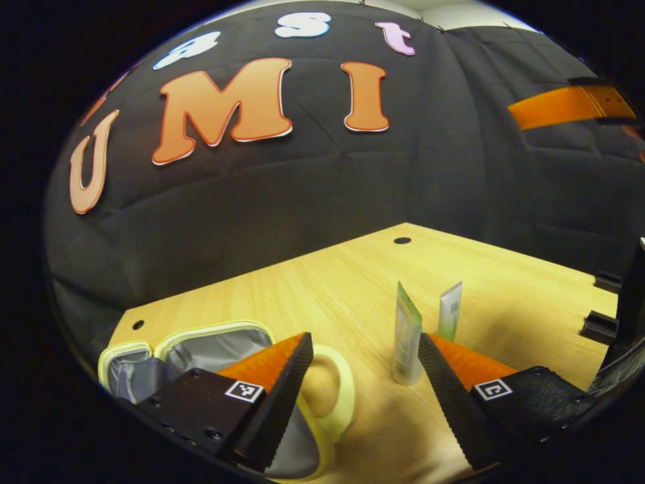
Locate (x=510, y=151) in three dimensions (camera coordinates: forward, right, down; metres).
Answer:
(0.480, 0.649, -0.388)

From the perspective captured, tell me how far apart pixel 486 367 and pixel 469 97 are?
891 mm

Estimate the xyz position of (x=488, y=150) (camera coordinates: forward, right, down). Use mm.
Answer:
(517, 552, -375)

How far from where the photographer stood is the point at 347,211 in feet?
2.101

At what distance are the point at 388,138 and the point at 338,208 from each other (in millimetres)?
307

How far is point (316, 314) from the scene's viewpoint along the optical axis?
0.328 m

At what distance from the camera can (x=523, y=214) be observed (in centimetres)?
53.7

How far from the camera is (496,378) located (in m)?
0.054

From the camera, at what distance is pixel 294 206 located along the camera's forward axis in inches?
22.85

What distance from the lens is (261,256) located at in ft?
1.957

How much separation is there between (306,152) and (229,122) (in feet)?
0.766

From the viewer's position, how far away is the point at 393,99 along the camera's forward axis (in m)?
0.532

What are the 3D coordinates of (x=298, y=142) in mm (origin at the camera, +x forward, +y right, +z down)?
(512, -74, -296)

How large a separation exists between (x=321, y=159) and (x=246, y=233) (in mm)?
302

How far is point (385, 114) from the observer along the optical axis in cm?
54.9

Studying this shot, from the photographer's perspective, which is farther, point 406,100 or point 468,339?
point 406,100

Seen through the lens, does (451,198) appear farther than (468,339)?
Yes

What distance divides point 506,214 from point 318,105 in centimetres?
76.2

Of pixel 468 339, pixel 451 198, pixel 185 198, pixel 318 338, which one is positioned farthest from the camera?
pixel 451 198

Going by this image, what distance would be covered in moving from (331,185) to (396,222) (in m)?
0.284

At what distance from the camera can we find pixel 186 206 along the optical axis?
0.465 metres

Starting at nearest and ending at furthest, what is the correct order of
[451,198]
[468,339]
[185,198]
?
[468,339]
[185,198]
[451,198]
